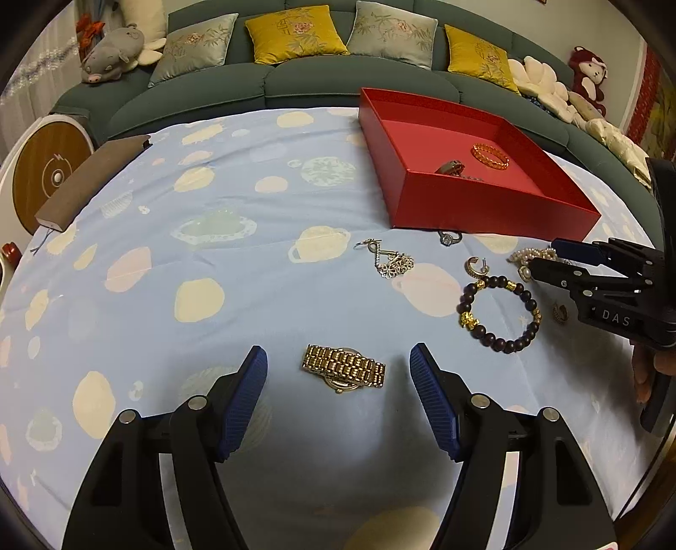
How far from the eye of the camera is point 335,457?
0.10 meters

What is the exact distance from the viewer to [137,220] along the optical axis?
184mm

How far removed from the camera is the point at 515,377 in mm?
124

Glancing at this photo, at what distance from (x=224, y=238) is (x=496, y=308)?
0.19 m

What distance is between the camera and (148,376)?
11.2 cm

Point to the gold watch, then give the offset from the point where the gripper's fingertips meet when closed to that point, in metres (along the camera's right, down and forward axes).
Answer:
(344, 368), offset (0.003, 0.004, -0.015)

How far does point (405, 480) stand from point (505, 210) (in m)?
0.20

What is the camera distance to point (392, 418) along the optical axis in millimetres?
113

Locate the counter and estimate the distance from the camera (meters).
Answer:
(237,271), 0.158 meters

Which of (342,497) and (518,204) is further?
(518,204)

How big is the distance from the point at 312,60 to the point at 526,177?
0.93m

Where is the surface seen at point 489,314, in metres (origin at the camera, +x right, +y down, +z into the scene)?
(0.097, 0.019, 0.149)

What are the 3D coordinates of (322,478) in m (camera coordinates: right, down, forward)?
(-0.008, 0.088, 0.095)

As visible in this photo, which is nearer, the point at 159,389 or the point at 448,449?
the point at 448,449

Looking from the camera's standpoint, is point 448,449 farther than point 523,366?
No

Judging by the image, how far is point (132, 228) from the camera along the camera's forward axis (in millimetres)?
178

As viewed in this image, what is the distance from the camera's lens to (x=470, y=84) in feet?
2.46

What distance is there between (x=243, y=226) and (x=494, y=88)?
129.6 cm

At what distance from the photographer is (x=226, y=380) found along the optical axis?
0.09 metres
